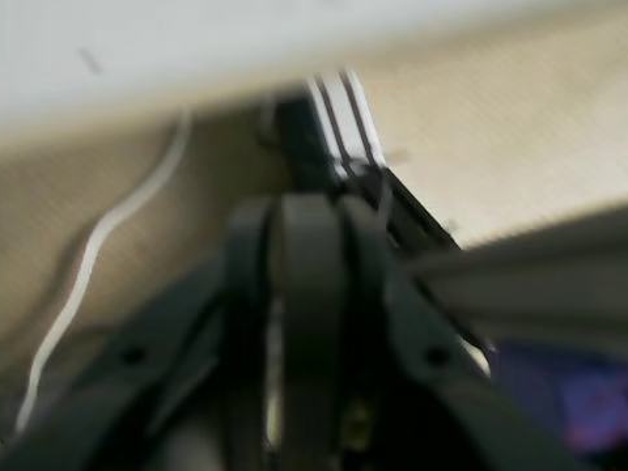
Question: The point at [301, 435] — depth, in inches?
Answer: ~3.7 inches

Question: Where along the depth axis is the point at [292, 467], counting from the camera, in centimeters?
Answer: ~9.5 centimeters

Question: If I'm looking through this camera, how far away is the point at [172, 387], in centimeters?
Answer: ~8.0 centimeters

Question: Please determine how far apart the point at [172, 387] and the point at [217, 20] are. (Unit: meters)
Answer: ~0.120 meters

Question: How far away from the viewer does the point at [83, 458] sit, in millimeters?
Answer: ~66 millimeters

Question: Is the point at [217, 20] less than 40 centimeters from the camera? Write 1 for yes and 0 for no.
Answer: 1

